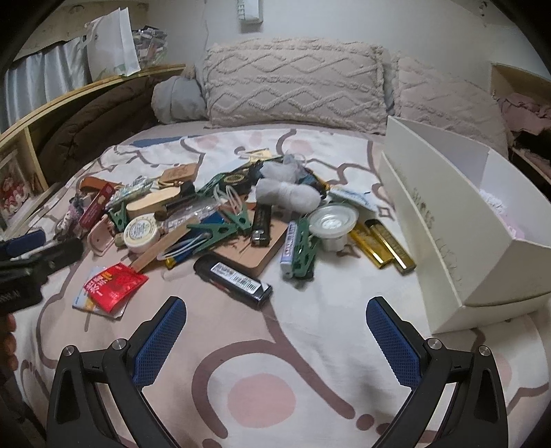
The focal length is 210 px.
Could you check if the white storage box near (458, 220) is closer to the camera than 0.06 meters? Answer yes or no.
no

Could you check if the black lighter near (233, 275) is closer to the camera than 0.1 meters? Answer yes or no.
no

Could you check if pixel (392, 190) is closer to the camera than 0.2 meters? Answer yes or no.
no

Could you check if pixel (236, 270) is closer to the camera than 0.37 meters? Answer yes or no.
yes

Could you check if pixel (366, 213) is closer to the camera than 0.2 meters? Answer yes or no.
no

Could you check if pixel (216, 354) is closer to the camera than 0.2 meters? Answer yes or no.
yes

